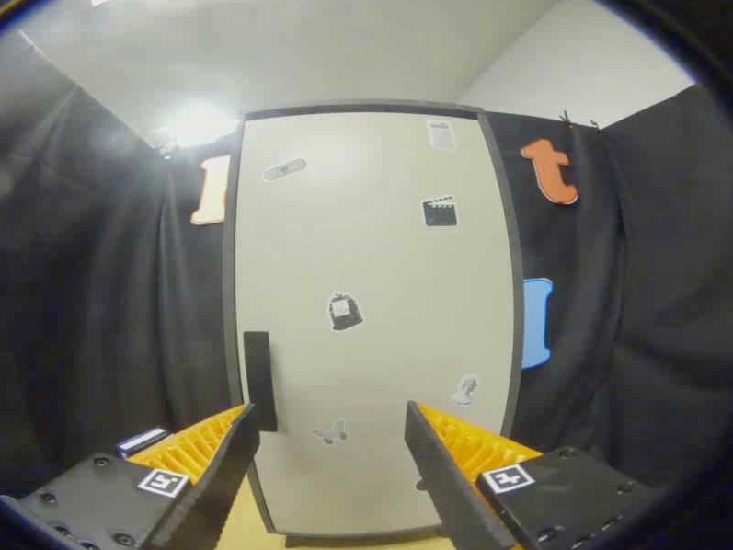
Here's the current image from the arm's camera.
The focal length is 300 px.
How much farther into the scene does point (569, 202) lie than point (400, 294)? Tell me briefly.
Point (569, 202) is 48.1 centimetres farther back.
camera to point (303, 307) distance pls
Tell me briefly.
Roughly 31.7 centimetres.
camera to point (519, 329) longer than camera to point (543, 331)? Reply YES or NO.
NO
What depth does the camera see point (286, 404) at? Tell me briefly.
About 30.3 centimetres.
please estimate depth for point (477, 360)
Tell me briefly.
Somewhere near 32.5 centimetres.
